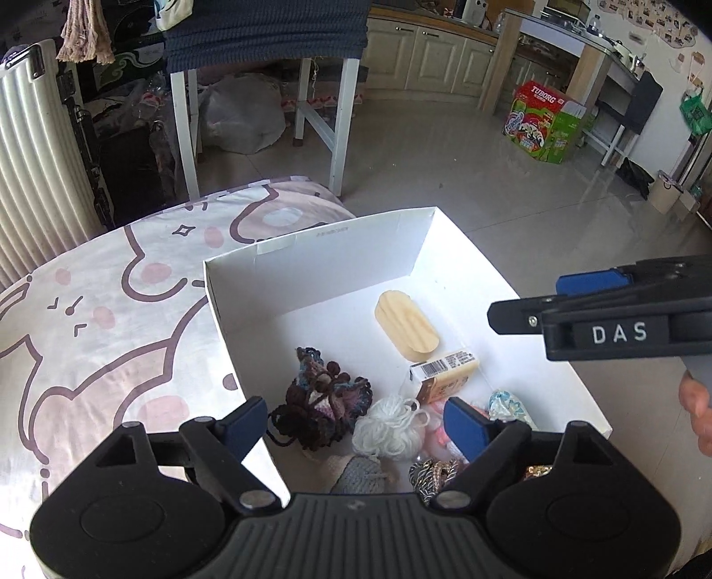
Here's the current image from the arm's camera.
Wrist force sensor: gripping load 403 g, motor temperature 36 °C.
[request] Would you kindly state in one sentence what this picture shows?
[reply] The picture shows a gripper positioned over an open white box of small assorted items in a domestic room.
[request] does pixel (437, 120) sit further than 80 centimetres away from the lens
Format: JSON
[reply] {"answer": true}
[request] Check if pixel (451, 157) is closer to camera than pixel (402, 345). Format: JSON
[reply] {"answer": false}
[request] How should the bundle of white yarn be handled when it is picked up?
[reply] Grasp it gently, avoiding snagged strands.
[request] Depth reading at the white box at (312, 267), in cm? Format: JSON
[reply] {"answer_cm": 34}
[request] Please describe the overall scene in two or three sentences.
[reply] An open white box holding assorted small items, including a bundle of white yarn and a pale oval object, rests on a surface covered with a white and pink patterned cloth. Black gripper parts with blue pads are visible in the foreground, one of them marked DAS. Behind the box are a glossy tiled floor, a ribbed suitcase, white furniture legs and kitchen cabinets.
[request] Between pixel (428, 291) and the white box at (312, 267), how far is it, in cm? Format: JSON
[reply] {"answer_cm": 16}
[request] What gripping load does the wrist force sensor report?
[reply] 403 g
